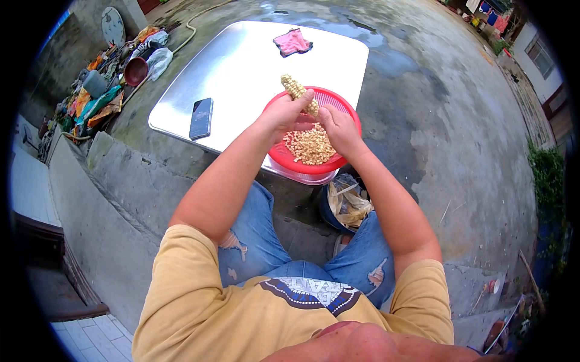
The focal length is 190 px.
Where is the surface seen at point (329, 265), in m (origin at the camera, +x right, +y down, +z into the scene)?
(0.097, 0.237, 0.450)

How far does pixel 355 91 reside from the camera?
1.943 ft

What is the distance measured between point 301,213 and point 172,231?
807 millimetres

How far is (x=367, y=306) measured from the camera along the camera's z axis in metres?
0.22

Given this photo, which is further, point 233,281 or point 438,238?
point 438,238

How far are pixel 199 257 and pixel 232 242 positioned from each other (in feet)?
0.44

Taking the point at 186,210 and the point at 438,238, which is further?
the point at 438,238

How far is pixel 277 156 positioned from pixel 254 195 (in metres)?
0.11

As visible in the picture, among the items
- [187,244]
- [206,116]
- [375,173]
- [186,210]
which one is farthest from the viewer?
[206,116]

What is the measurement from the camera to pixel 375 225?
40.0 cm

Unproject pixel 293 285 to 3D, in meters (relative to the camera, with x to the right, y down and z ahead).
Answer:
(0.002, 0.178, 0.268)

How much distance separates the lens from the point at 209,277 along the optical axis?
0.685 feet

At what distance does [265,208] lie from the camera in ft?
1.37

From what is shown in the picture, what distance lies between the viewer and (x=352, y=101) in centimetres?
57.8

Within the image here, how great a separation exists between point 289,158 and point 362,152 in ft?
0.73

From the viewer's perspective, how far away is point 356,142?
33.9 centimetres

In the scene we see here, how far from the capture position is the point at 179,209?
26.9 cm

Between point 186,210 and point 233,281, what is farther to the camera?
point 233,281

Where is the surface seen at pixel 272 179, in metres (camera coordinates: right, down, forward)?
(-0.115, 0.012, 1.039)

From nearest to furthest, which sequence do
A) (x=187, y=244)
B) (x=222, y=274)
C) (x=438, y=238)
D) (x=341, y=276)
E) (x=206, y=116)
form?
(x=187, y=244), (x=222, y=274), (x=341, y=276), (x=206, y=116), (x=438, y=238)

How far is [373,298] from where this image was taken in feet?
1.15

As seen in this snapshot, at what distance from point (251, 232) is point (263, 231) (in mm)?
34

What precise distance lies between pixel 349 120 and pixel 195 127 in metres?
0.48
